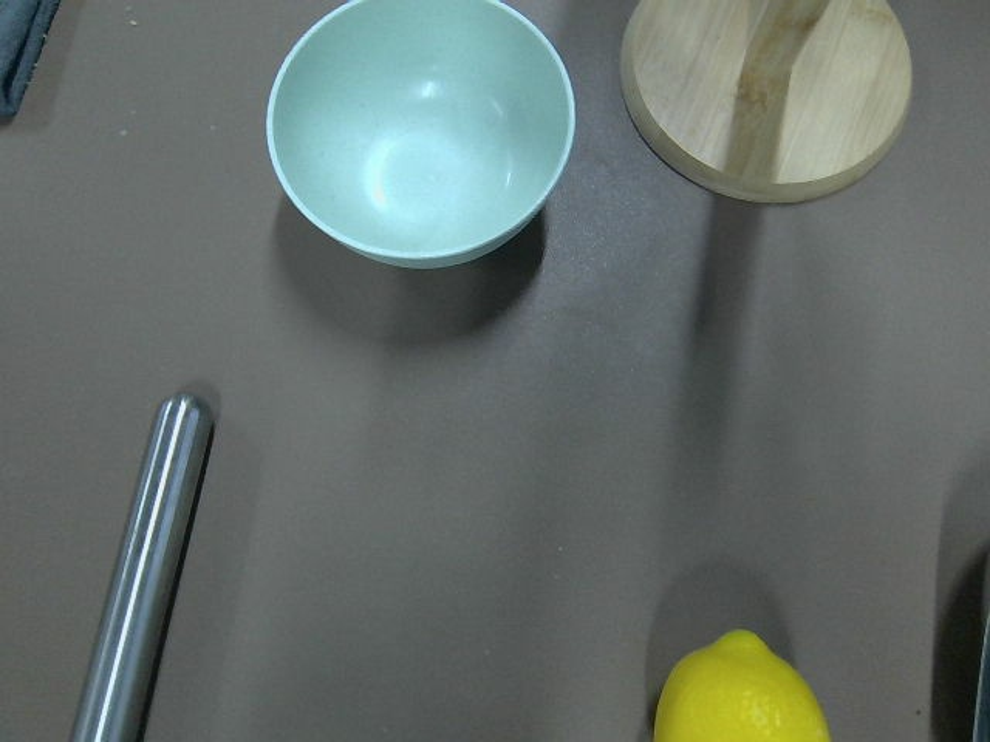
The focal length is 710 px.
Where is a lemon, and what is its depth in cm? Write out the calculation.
Position in the image: (743, 697)
Edges: (662, 685), (808, 685)
Size in the image = 808 - 662 = 146 px
Actual size ≈ 5.3 cm
Distance from the camera = focal length · actual size / size in the image = 710 · 5.3 / 146 = 25.8 cm
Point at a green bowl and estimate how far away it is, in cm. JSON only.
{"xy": [419, 130], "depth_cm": 36.6}
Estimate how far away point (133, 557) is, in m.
0.30
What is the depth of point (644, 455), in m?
0.33
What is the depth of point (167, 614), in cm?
31.7
